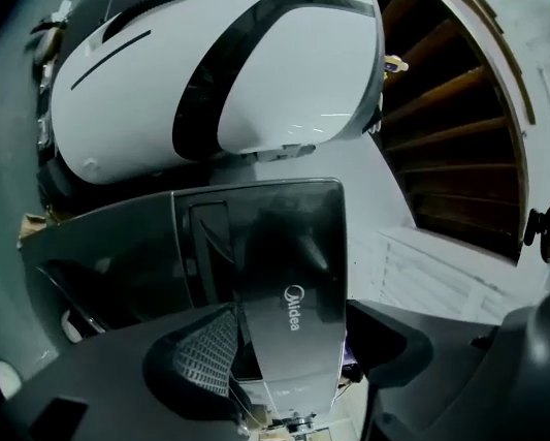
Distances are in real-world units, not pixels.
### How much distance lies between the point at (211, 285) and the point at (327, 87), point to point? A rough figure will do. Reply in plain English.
The distance separating the point at (211, 285) and the point at (327, 87) is roughly 354 mm.

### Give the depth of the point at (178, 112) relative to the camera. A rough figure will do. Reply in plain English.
The distance from the camera to the point at (178, 112) is 241 mm.

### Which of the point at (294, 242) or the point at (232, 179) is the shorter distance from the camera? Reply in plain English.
In the depth comparison of the point at (294, 242) and the point at (232, 179), the closer one is the point at (294, 242).

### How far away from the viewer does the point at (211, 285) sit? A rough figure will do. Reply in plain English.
The point at (211, 285) has a depth from the camera of 127 mm.

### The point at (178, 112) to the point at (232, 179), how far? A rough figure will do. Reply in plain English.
Measured in 3D, the distance from the point at (178, 112) to the point at (232, 179) is 1342 mm.

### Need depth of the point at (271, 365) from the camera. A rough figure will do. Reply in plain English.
Seen from the camera, the point at (271, 365) lies at a depth of 120 mm.

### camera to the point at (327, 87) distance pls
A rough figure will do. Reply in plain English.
The point at (327, 87) sits 231 mm from the camera.

